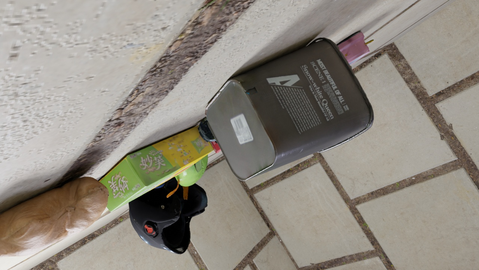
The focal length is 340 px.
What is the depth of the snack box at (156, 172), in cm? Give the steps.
Opposite edges: (108, 192), (213, 148)
Physical span ~ 24.3 cm
Span in the image = sqrt((213 - 108)**2 + (192 - 148)**2) = 114 px
Depth = focal length * physical span / span in the image = 340 * 24.3 / 114 = 72.5 cm
